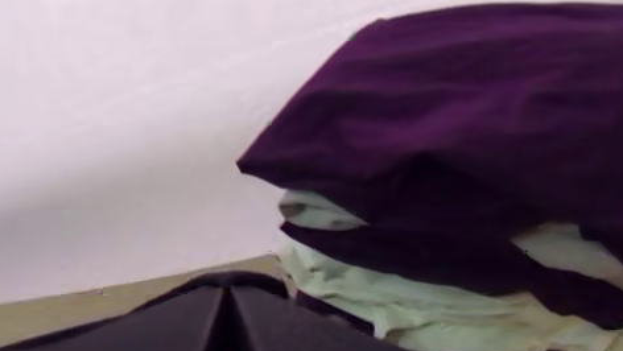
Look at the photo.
Looking through the camera, the point at 378,230 is about 10.9 inches away.
Looking through the camera, the point at 52,314 is about 19.5 inches away.
Looking through the camera, the point at 156,281 is about 20.4 inches away.
Looking through the camera, the point at 400,29 is about 12.3 inches away.
Looking through the camera, the point at 77,34 is about 16.5 inches away.
